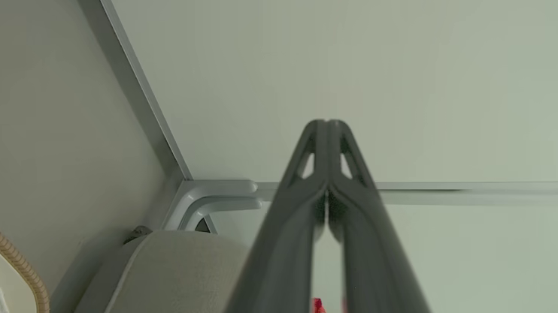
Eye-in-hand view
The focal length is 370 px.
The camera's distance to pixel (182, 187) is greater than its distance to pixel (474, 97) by 28.0 centimetres.
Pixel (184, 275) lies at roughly 69.6 centimetres from the camera.
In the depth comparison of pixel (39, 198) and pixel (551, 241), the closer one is pixel (39, 198).
